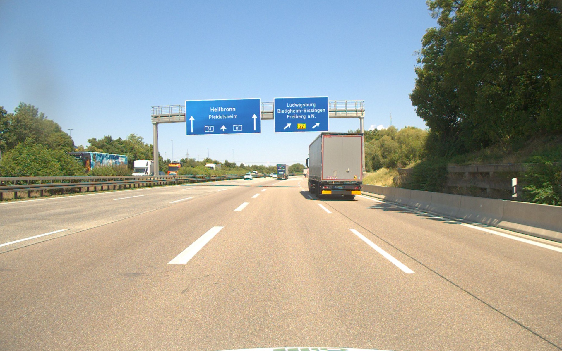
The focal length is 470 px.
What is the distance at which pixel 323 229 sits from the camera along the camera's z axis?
13661 millimetres

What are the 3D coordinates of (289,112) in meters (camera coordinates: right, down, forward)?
(0.45, -6.81, 56.43)

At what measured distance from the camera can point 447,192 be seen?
20.0 m

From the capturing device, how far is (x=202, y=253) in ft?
30.1

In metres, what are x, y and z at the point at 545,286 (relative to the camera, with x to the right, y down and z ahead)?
(3.67, 1.53, 6.68)

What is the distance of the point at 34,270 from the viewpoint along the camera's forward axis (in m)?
7.43

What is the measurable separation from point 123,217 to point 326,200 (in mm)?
14358

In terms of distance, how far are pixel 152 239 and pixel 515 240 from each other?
8706 millimetres

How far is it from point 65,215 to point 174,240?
305 inches

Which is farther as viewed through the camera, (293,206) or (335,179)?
(335,179)

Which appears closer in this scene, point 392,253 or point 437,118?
point 392,253

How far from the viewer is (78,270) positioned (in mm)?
7490

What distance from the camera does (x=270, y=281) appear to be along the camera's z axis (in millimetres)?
6872

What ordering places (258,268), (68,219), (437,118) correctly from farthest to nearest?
1. (437,118)
2. (68,219)
3. (258,268)

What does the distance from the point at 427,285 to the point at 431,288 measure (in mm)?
243

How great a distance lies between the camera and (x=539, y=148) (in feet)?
54.2

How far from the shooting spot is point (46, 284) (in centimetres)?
647

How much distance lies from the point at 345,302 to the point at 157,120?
178ft

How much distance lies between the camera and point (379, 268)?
786cm

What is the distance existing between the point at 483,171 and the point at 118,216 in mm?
14611

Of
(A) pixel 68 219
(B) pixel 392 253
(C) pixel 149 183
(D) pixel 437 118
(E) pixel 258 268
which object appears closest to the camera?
(E) pixel 258 268

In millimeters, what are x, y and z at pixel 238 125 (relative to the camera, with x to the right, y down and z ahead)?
(-5683, -5378, 56468)

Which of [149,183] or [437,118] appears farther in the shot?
[149,183]
